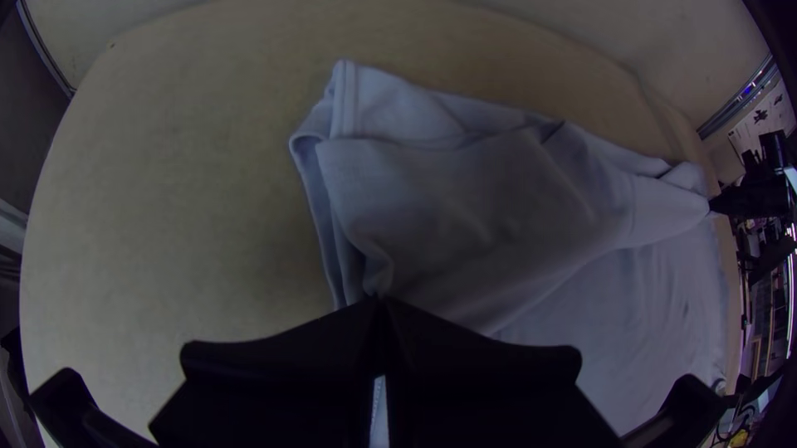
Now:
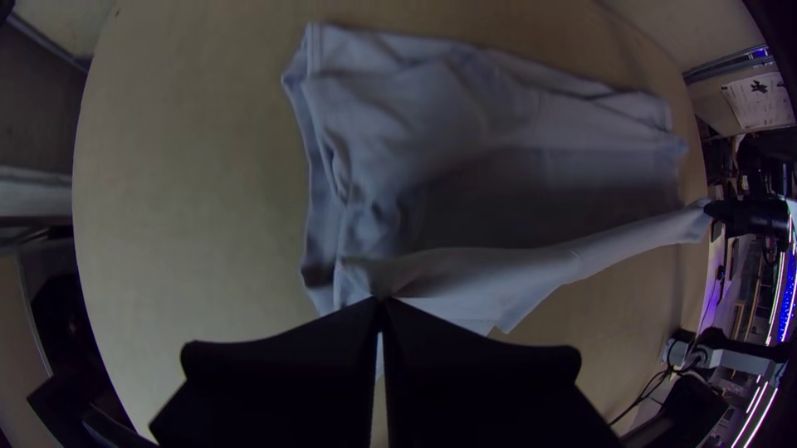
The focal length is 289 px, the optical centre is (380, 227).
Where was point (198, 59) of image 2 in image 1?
[179, 109]
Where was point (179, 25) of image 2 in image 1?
[168, 64]
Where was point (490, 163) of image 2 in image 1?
[583, 281]
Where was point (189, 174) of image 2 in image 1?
[141, 280]
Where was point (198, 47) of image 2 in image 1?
[183, 94]
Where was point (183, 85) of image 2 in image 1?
[152, 143]
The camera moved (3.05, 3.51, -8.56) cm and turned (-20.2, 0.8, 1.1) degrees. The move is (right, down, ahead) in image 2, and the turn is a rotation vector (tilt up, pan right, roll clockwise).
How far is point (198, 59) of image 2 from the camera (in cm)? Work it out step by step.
Same point in image 1: (179, 109)
Lens distortion: too large to triangulate
Depth by eye ≈ 19.5 cm
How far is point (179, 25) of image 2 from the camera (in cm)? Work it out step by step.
Same point in image 1: (168, 64)
Lens distortion: too large to triangulate
Depth by eye ≈ 18.8 cm
